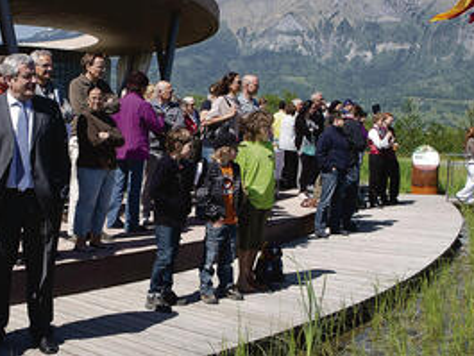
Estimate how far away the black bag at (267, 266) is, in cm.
684.8
